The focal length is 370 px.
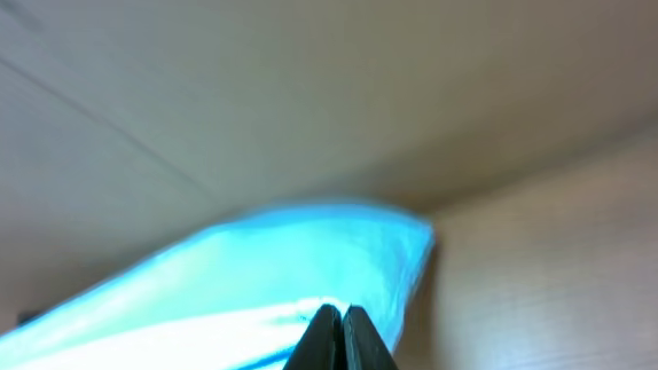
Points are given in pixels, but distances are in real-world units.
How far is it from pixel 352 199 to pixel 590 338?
13.83 inches

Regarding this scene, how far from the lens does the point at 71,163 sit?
0.422 m

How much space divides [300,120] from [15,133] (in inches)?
11.26

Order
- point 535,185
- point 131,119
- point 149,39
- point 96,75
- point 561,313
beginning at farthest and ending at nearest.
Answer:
1. point 535,185
2. point 561,313
3. point 131,119
4. point 96,75
5. point 149,39

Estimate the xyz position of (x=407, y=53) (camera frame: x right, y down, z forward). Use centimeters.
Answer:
(7.8, -13.0, 36.4)

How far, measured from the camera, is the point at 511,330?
0.478 m

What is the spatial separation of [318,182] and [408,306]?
0.236 meters

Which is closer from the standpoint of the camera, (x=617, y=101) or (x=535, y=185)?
(x=617, y=101)

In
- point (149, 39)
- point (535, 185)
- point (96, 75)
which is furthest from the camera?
point (535, 185)

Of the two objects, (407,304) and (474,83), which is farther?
(407,304)

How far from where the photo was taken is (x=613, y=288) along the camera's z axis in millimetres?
451

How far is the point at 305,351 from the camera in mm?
67

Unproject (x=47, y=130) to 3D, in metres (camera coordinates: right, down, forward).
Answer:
(-0.283, -0.055, 0.380)

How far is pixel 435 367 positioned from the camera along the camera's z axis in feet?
1.628

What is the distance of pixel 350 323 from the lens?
0.080m

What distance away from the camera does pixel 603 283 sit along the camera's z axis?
1.503 ft

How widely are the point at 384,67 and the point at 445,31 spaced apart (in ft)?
0.215

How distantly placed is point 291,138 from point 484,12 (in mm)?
238

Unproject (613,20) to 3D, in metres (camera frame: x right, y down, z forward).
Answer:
(0.287, -0.166, 0.363)

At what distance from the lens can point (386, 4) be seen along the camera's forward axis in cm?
32.0

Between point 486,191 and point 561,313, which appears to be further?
point 486,191

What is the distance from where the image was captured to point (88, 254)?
59.2 cm

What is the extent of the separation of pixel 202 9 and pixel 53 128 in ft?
0.685
